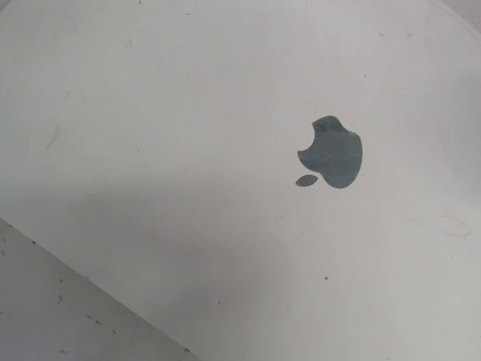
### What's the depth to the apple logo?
Around 0.181 m.

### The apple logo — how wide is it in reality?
My estimate is 0.026 m.

